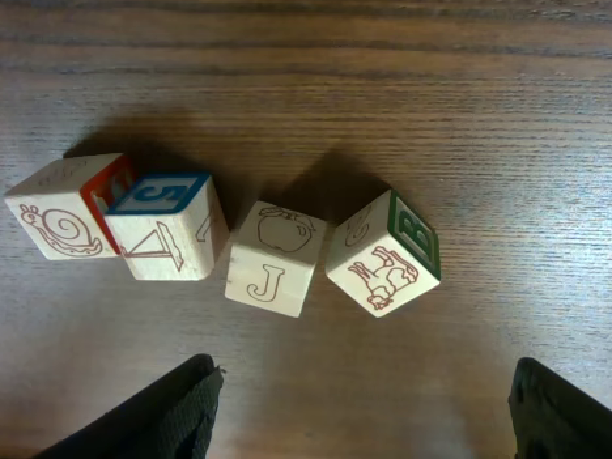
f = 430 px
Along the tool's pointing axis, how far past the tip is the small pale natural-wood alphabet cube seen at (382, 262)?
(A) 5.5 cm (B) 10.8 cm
A
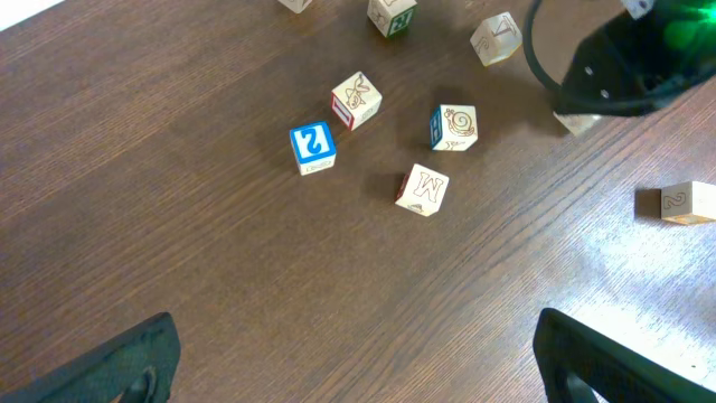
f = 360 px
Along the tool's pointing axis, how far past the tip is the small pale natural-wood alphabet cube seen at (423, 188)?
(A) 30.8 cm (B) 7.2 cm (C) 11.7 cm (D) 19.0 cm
D
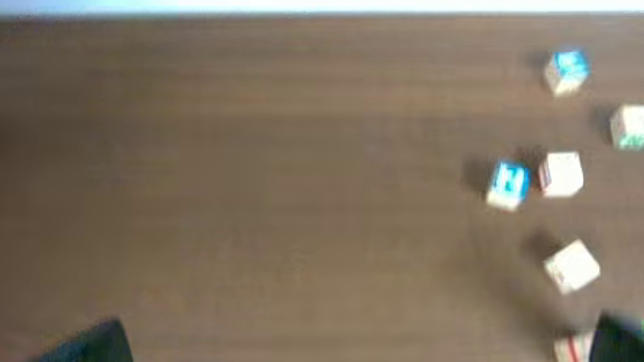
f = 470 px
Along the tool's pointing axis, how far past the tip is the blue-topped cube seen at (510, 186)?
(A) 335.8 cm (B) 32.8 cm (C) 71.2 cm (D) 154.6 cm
B
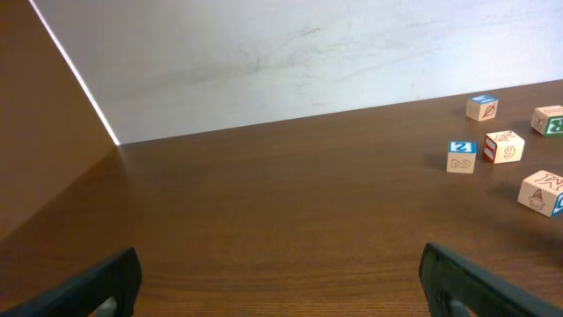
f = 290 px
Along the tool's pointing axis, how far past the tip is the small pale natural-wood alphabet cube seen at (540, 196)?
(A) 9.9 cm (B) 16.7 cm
B
